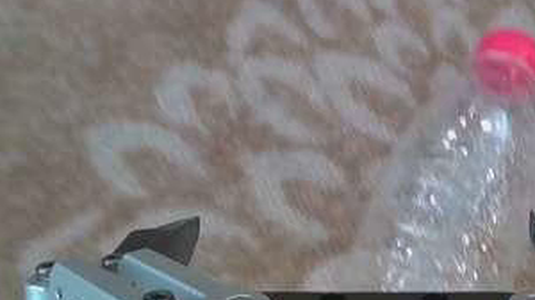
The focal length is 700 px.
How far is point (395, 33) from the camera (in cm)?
36.6
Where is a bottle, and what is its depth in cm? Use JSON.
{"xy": [457, 186], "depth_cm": 32.0}
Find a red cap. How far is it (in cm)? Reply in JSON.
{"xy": [509, 56], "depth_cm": 34.1}
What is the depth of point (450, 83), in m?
0.351
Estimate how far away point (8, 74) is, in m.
0.332
